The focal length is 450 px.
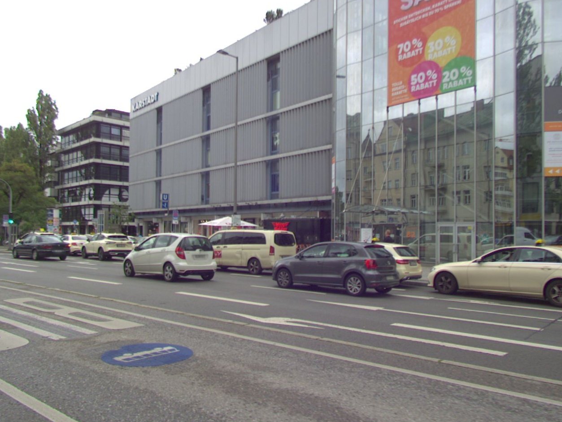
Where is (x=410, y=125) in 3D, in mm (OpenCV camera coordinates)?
(7344, -4701, 25995)

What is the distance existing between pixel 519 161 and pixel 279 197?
2241 centimetres

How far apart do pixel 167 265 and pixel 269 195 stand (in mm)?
28157

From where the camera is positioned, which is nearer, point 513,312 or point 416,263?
point 513,312

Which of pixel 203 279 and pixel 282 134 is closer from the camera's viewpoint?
pixel 203 279

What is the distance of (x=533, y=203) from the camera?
64.8 feet

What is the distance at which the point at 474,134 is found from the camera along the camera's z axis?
21826 millimetres

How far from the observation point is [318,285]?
12.6 meters

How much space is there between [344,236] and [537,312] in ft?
55.6

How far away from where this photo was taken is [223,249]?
14.6 metres

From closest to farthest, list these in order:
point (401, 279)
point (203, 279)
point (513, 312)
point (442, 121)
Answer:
point (513, 312) → point (401, 279) → point (203, 279) → point (442, 121)

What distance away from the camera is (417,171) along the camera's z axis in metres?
23.9

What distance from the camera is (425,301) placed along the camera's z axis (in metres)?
11.5

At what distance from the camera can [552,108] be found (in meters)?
19.6

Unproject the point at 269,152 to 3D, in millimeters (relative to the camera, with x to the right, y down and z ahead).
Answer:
(-1092, -5365, 42310)

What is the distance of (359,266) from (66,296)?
709 cm

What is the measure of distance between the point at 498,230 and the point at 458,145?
444 cm

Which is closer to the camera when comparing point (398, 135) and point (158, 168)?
point (398, 135)

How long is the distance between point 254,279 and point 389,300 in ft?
24.5

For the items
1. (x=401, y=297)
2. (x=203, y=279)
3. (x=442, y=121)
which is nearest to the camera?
(x=401, y=297)

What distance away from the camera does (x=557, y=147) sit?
19.5 m

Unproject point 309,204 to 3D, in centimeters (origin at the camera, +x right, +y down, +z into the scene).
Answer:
(235, -55, 3827)

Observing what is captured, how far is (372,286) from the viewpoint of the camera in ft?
37.5
